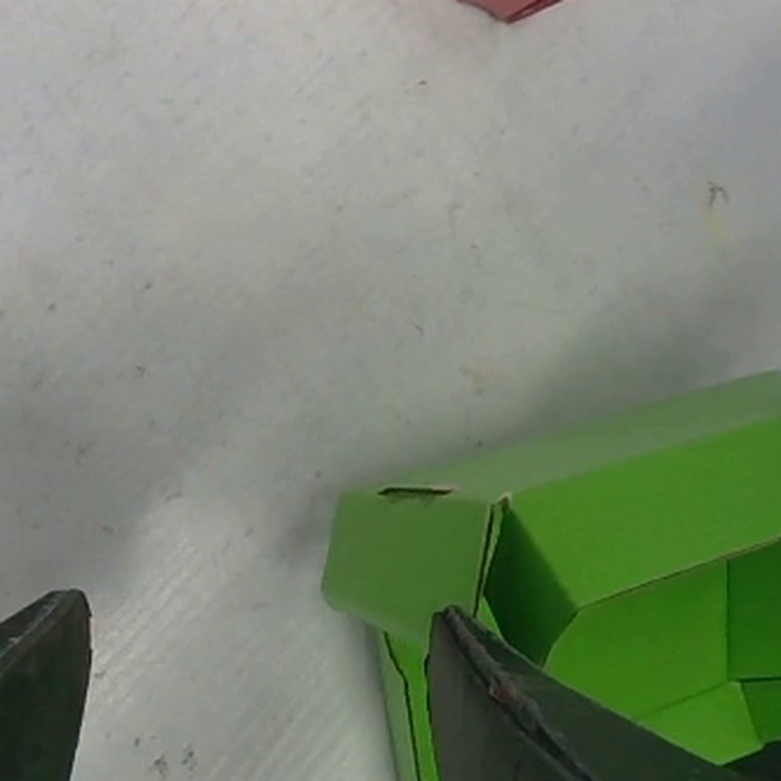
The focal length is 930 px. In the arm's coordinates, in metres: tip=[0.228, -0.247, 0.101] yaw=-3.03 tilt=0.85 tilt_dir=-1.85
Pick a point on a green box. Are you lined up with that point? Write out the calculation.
Green box: pixel (627, 545)
Where the gripper would land if it went straight down: (133, 544)
Gap right in the image ≈ 0.056 m
Gap up in the image ≈ 0.013 m
Image right, in the arm's axes = (cos(yaw), sin(yaw)) = (cos(-3.03), sin(-3.03)) = (-0.994, -0.111)
Image up, in the arm's axes = (-sin(yaw), cos(yaw)) = (0.111, -0.994)
Move = gap right × image right + gap up × image up = 0.056 × (-0.994, -0.111) + 0.013 × (0.111, -0.994) = (-0.054, -0.019) m
Target = tip + move = (0.228, -0.247) + (-0.054, -0.019) = (0.174, -0.266) m
Distance to move = √((-0.054)² + (-0.019)²) = 0.057 m
Lined up (within 0.02 m)? 0.057 ≥ 0.02, so no
